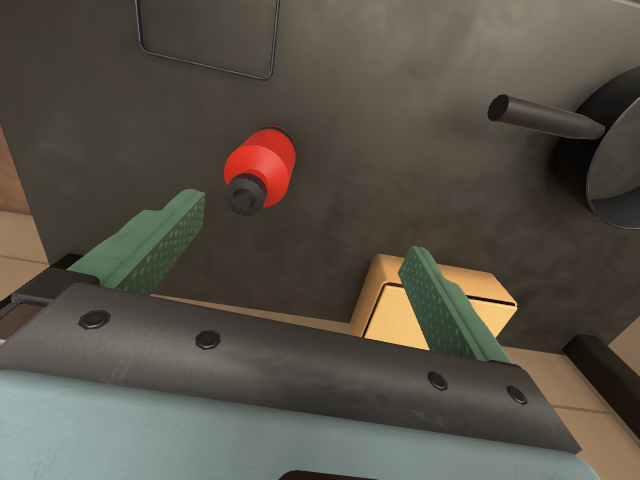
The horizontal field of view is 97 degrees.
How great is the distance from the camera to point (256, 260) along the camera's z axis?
43.9 centimetres

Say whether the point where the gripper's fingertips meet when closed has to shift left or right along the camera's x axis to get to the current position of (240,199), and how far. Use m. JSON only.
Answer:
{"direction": "left", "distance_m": 0.055}

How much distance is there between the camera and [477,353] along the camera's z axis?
9.5 cm

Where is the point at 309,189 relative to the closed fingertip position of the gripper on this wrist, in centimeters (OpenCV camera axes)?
(-0.9, -6.6, 22.7)

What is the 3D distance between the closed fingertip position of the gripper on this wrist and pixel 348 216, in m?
0.254

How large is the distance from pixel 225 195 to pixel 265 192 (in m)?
0.031

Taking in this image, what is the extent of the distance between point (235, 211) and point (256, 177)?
0.032 metres

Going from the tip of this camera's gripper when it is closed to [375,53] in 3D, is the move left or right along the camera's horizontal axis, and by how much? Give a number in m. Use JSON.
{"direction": "right", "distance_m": 0.065}

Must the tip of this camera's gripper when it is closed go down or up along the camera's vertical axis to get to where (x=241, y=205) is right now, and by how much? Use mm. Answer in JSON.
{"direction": "up", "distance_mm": 24}

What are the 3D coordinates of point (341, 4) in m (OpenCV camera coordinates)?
(0.021, -0.234, 0.281)

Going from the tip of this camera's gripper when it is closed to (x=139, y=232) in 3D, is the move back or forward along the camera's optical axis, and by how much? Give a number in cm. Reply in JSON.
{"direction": "back", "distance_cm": 5.5}

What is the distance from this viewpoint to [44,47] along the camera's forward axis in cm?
30.0

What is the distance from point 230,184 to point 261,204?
1.08 inches

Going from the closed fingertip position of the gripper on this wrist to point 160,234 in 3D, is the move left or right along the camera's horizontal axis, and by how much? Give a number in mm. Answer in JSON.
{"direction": "left", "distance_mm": 52}

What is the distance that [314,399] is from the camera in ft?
0.170

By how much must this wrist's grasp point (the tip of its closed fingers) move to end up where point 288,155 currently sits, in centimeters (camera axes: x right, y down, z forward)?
(-2.6, -8.4, 13.4)

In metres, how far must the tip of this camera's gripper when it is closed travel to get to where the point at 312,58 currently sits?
0.246

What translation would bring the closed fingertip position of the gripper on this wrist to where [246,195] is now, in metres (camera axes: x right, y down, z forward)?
(-0.050, -0.031, 0.061)

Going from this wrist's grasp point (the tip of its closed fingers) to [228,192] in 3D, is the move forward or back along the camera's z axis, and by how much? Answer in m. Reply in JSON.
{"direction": "forward", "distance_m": 0.066}

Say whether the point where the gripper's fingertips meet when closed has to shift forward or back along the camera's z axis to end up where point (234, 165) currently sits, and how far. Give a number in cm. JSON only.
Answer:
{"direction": "forward", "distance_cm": 9.8}
